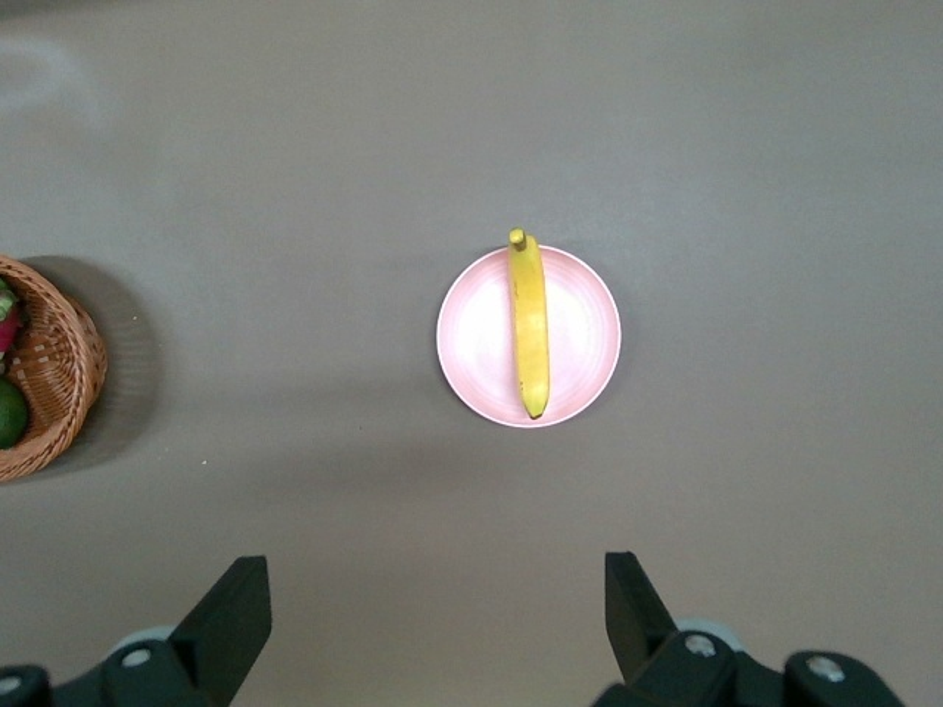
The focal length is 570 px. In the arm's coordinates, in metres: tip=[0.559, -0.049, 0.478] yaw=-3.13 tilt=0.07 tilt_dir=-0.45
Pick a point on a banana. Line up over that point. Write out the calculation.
Banana: pixel (529, 326)
Going straight down, the gripper lands at: (488, 374)
Offset right in the picture ≈ 0.044 m
Offset up in the picture ≈ 0.053 m
Picture right, in the arm's axes = (cos(yaw), sin(yaw)) = (cos(-3.13), sin(-3.13)) = (-1.000, -0.012)
Picture up, in the arm's axes = (-sin(yaw), cos(yaw)) = (0.012, -1.000)
Move = offset right × picture right + offset up × picture up = 0.044 × (-1.000, -0.012) + 0.053 × (0.012, -1.000) = (-0.043, -0.054) m
Goal = tip + move = (0.559, -0.049) + (-0.043, -0.054) = (0.516, -0.103) m
Distance to move = √((-0.043)² + (-0.054)²) = 0.069 m
Lined up to begin with (within 0.02 m)? 0.069 ≥ 0.02, so no
